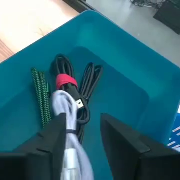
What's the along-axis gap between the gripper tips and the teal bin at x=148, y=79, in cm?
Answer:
17.0 cm.
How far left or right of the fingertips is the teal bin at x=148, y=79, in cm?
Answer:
Close to 12.6 cm right.
